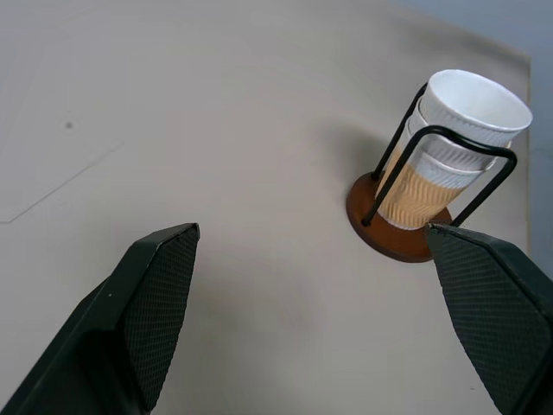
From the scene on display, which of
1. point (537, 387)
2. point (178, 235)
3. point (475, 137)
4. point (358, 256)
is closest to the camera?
point (537, 387)

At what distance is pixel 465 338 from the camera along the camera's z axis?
0.083 meters

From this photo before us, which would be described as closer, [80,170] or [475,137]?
[475,137]

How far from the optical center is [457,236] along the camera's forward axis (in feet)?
0.294

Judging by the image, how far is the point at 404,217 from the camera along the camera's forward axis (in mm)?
308

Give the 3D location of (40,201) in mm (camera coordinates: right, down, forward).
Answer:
(-203, -7, 289)

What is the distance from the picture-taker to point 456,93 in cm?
26.2

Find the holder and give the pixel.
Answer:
[393,233]

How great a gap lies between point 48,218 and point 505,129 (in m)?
0.352

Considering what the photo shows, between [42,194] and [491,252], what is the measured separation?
33.4 centimetres

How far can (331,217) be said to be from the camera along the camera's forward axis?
329mm

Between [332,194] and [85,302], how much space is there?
298 millimetres

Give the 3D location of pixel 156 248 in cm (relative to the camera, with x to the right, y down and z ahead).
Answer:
(-2.6, 0.9, 7.4)

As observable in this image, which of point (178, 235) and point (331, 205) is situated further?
point (331, 205)

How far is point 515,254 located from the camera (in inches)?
2.88

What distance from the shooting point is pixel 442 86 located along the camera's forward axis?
257 mm

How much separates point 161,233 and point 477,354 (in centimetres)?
8.1

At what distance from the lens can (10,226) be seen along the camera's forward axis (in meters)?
0.270
